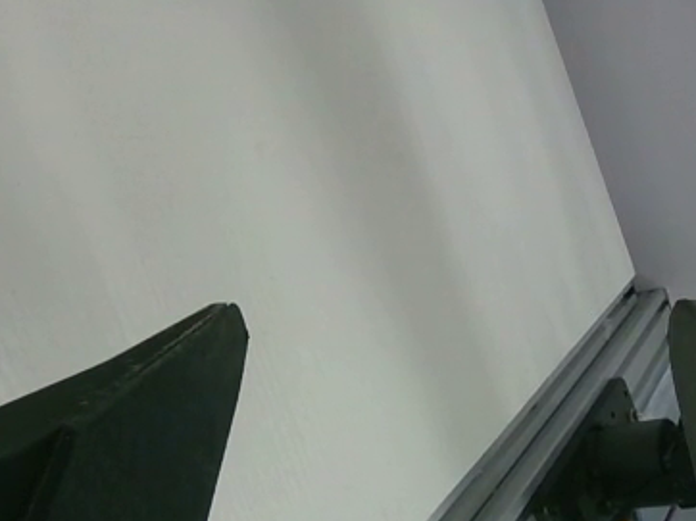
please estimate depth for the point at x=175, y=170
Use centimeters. The camera is 33.7 cm from the point at x=175, y=170.
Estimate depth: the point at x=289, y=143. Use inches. Close to 15.6 in.
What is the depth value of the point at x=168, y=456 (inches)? Its depth is about 4.6 in.
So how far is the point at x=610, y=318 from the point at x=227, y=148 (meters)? It's about 0.478 m.
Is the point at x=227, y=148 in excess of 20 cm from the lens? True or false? true
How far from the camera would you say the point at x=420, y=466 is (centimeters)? Roughly 42.0 cm from the viewpoint.
